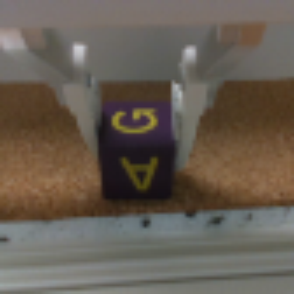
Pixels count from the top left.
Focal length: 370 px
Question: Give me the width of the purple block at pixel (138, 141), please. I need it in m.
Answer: 0.033 meters, roughly.

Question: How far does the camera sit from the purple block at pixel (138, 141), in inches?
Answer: Approximately 6.4 inches.

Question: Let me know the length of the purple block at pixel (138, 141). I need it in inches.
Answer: Probably 1.9 inches.

